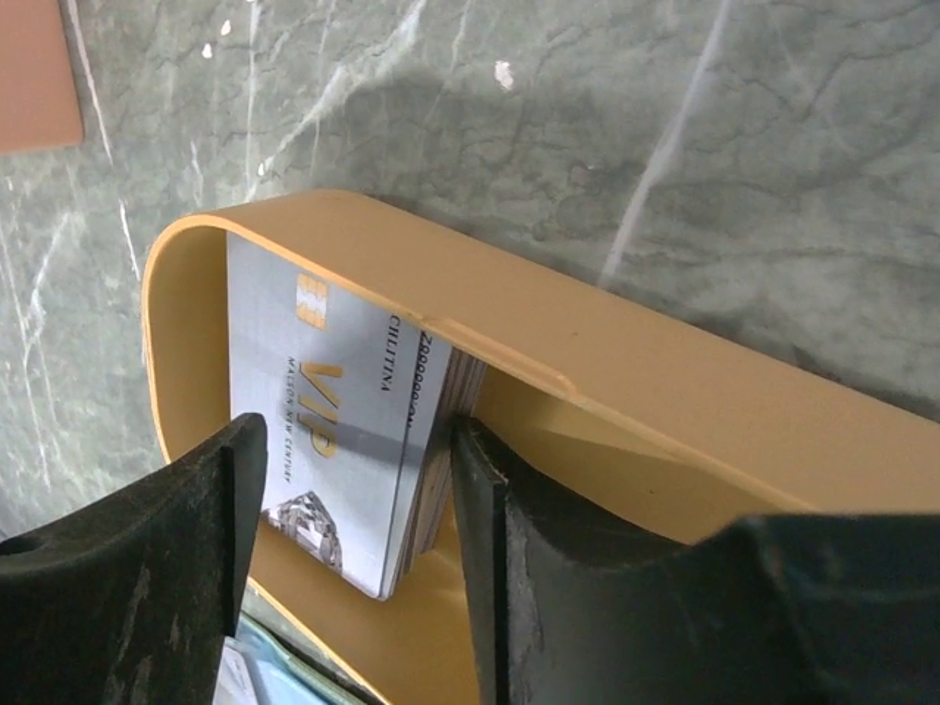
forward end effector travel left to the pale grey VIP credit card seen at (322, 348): 0.007 m
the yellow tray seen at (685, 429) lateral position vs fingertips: Right by 0.046 m
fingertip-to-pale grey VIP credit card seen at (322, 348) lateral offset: Left by 0.007 m
